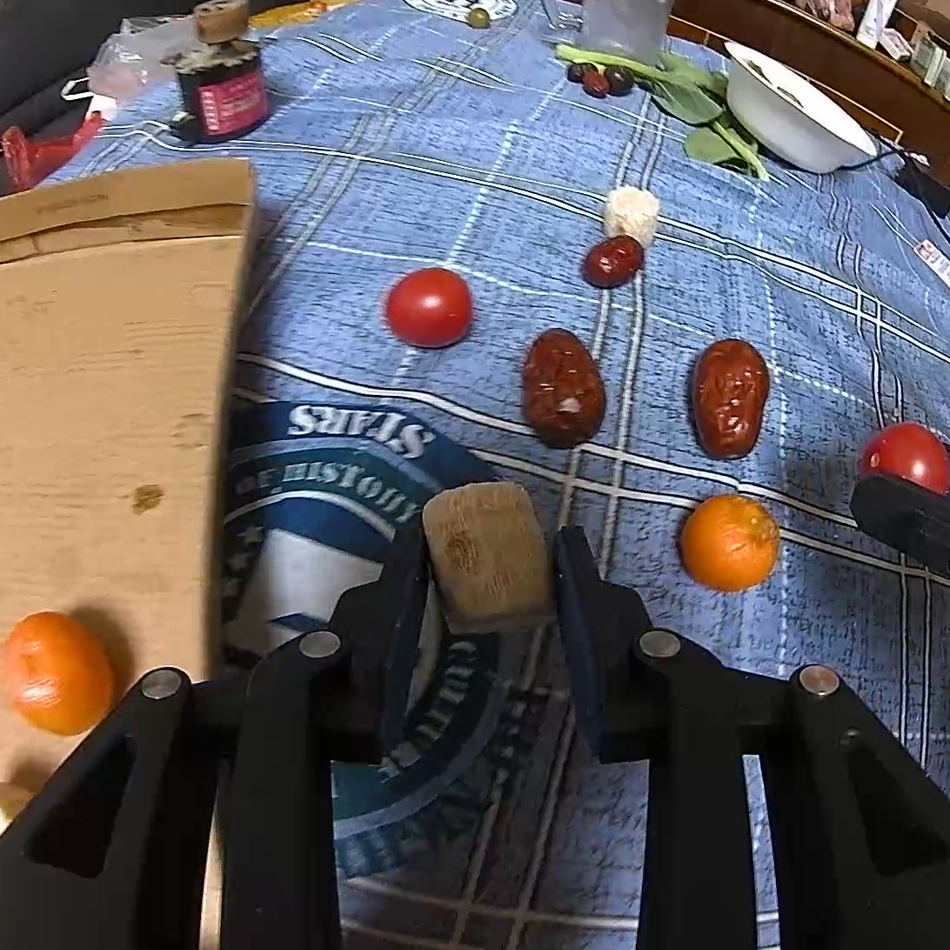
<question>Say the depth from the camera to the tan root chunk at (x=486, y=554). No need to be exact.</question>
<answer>11 cm</answer>
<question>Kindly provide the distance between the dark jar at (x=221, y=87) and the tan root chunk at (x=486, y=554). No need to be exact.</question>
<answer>31 cm</answer>
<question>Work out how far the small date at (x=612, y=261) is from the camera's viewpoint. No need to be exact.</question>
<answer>22 cm</answer>
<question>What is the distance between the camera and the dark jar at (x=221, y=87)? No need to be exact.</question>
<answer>25 cm</answer>
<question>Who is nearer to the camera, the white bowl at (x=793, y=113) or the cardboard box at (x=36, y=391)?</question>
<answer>The cardboard box</answer>
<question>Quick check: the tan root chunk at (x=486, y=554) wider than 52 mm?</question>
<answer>No</answer>
